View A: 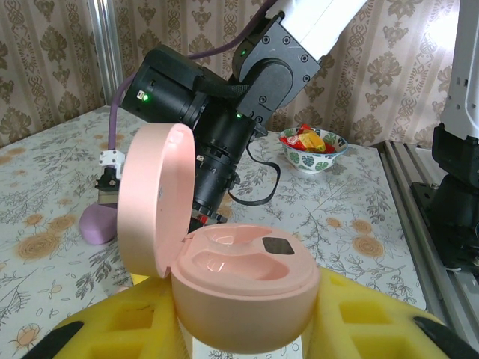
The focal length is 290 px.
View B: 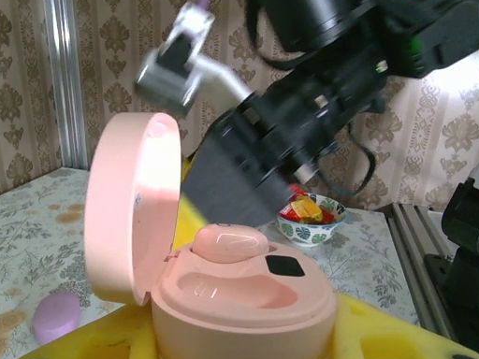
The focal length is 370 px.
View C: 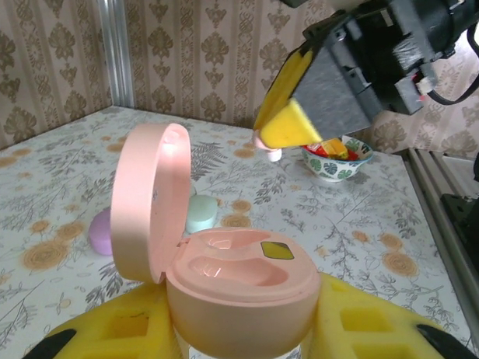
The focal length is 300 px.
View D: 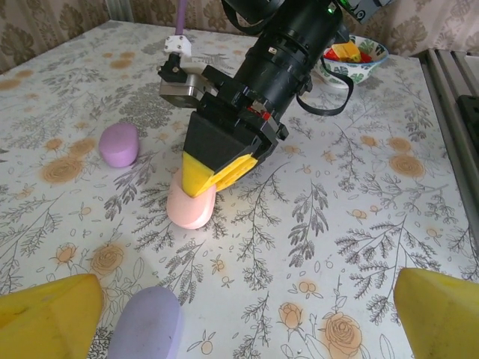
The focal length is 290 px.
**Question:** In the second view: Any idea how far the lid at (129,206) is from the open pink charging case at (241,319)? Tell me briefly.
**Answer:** 0.026 m or so.

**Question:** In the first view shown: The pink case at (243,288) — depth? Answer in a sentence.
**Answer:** It's roughly 0.061 m from the lens.

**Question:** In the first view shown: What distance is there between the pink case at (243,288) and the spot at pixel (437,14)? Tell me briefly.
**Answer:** roughly 0.711 m

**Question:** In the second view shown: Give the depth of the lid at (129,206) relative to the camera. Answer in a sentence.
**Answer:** I'd estimate 0.058 m.

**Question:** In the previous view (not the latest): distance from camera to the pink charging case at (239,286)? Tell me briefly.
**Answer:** Close to 0.064 m.

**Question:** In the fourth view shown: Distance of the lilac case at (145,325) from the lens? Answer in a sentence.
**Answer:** That's 0.189 m.

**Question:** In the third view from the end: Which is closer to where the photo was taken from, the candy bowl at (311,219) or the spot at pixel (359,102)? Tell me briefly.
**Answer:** The spot at pixel (359,102), by the look of it.

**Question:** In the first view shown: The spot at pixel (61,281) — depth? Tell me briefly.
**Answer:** Depth: 0.298 m.

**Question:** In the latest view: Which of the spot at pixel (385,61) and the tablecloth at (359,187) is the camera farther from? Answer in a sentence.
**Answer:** The spot at pixel (385,61) is further away.

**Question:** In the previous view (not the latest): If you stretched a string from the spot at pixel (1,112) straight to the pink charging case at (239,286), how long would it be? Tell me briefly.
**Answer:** ~0.651 m

